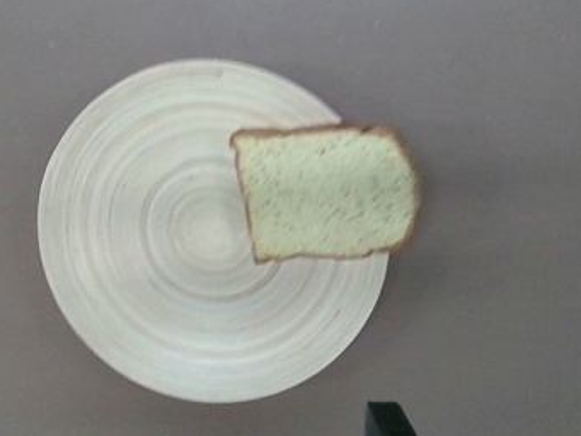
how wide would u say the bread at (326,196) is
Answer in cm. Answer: 14.2 cm
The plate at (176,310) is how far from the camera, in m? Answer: 0.596 m
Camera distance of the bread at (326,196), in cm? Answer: 52.3 cm
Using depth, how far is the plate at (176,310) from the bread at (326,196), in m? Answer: 0.178 m
